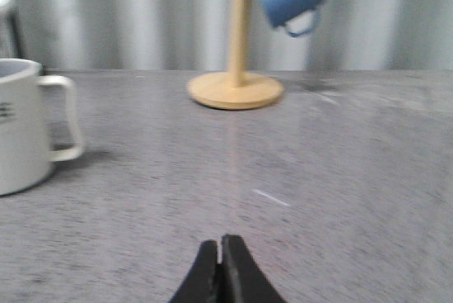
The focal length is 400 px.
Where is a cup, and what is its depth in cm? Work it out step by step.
Location: (4, 154)
Opposite edges: (19, 59), (19, 190)
Apparent span = 190 - 59 = 131 px
Actual span ~ 10.9 cm
Distance = focal length * actual span / apparent span = 400 * 10.9 / 131 = 33.3 cm
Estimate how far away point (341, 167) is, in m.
0.36
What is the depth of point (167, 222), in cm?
29.2
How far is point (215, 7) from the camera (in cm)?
64.2
